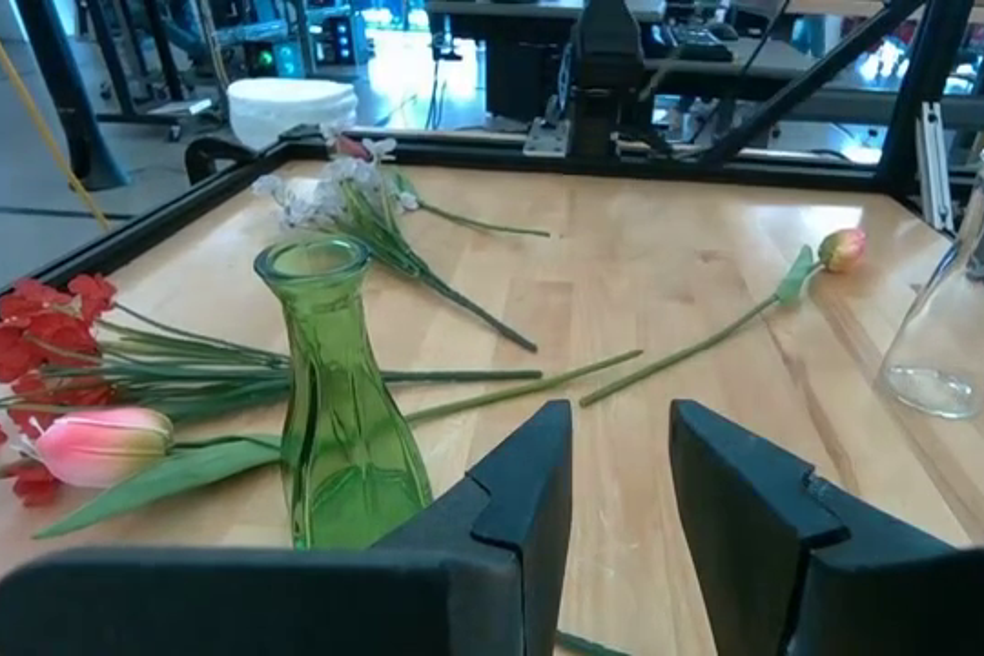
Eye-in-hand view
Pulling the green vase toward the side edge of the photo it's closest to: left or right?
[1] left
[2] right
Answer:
1
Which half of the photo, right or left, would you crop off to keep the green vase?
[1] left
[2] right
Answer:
2
